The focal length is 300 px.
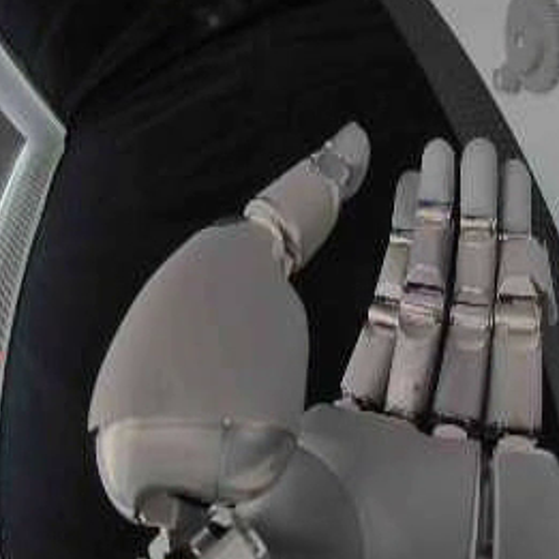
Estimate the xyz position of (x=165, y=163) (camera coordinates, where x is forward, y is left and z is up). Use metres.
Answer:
(1.017, 0.431, 0.333)

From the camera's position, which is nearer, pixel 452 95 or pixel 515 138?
pixel 515 138

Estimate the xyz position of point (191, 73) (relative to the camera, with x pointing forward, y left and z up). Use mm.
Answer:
(1145, 414, 715)

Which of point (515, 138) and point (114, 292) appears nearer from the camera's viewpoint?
point (515, 138)

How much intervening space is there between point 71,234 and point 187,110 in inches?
26.46

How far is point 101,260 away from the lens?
1002mm

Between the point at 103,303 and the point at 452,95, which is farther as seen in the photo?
the point at 103,303

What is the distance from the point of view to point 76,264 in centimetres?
105.5

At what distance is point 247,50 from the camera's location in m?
1.068

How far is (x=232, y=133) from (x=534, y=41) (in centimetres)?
94.1

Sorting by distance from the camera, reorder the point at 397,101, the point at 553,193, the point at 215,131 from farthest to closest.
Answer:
1. the point at 215,131
2. the point at 397,101
3. the point at 553,193

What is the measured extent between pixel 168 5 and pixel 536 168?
1478 mm

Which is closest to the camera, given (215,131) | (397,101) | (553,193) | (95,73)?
(553,193)

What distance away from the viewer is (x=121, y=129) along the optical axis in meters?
1.206

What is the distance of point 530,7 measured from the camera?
10.4 centimetres

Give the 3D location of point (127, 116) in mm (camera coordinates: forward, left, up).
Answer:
(1222, 751, 596)

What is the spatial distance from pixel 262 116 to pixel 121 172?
641mm

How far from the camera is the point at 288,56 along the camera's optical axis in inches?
38.53

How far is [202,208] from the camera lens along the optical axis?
89.6 cm

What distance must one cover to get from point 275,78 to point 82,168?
3.322 ft

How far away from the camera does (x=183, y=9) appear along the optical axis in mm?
1072

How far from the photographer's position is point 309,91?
0.897 m

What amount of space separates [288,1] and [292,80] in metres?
0.435
